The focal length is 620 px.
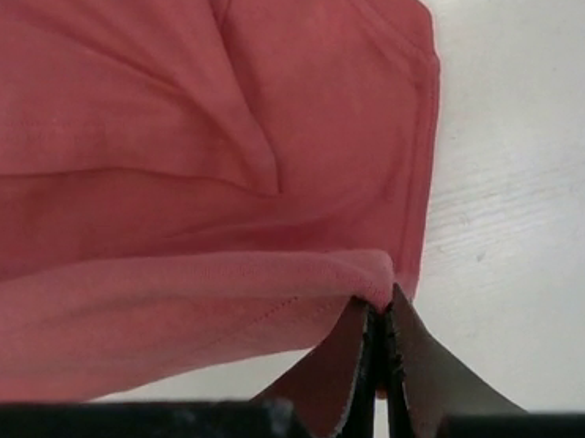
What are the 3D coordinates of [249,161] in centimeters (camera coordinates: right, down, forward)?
(-2.0, -2.8, 30.6)

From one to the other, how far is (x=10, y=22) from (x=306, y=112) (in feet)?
0.45

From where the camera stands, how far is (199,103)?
301 millimetres

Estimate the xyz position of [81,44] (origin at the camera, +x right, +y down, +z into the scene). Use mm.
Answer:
(-95, -79, 297)

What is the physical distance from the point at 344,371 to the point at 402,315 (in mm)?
33

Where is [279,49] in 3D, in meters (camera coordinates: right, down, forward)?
(-0.005, -0.080, 0.297)

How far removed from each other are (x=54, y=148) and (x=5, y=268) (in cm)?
6.5

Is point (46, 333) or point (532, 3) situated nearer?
point (46, 333)

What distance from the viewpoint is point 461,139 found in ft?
1.00

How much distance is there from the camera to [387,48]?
0.967 feet

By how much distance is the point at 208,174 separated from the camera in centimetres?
30.9

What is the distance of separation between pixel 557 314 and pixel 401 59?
0.529 ft

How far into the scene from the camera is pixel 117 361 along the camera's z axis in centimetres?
26.4

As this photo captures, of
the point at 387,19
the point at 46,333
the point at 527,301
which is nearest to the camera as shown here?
the point at 46,333

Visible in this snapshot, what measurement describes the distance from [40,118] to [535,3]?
0.24 meters

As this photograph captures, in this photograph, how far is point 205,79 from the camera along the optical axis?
0.30m

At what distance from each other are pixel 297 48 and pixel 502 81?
103mm

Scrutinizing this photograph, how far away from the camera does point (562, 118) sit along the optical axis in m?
0.30

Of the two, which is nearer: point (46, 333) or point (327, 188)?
point (46, 333)

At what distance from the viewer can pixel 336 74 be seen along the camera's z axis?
0.30 metres

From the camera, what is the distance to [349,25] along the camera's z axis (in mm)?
294

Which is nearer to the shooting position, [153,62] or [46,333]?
[46,333]

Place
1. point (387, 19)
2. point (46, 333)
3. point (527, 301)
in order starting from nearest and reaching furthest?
point (46, 333)
point (387, 19)
point (527, 301)
